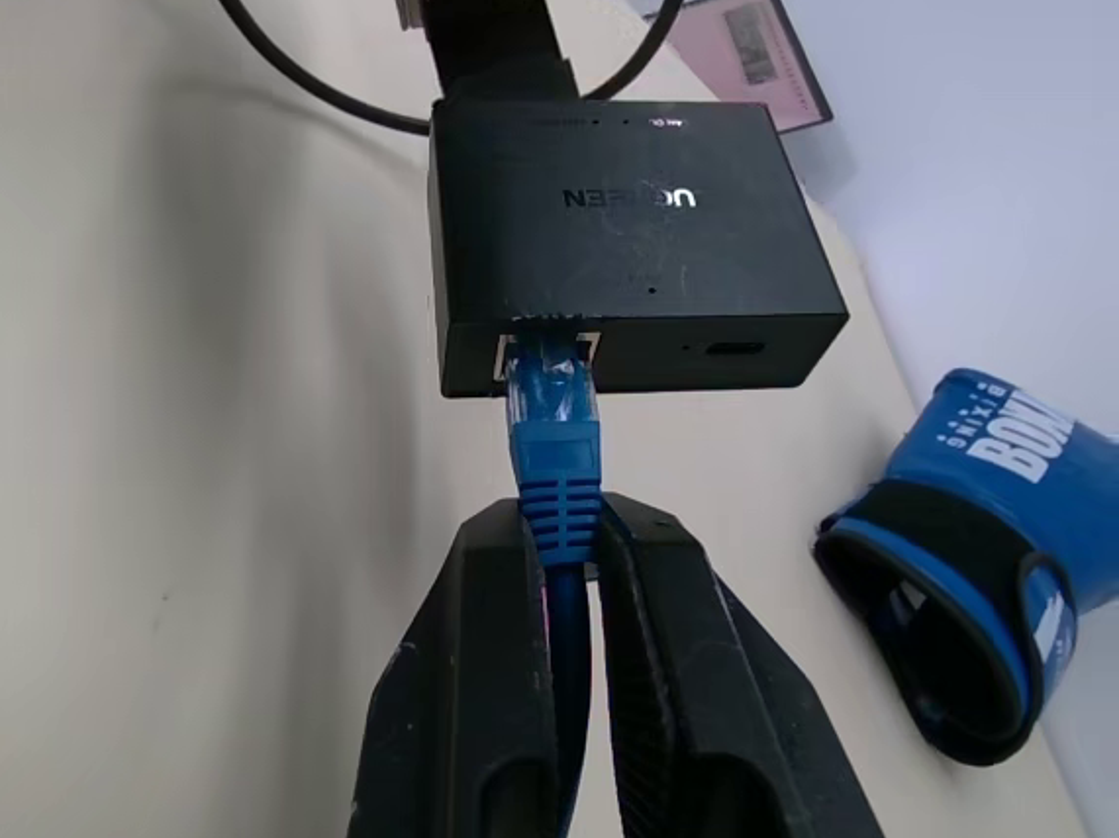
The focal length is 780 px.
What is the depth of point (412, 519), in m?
0.20
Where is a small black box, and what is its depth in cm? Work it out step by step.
Location: (645, 228)
Opposite edges: (433, 249), (817, 238)
Size in pixels = √((817 - 433)² + (249 - 238)²) = 384 px
Physical size ≈ 5.6 cm
Distance from the camera = focal length · physical size / size in pixels = 780 · 5.6 / 384 = 11.4 cm
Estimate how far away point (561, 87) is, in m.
0.14
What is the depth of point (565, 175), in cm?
11.5
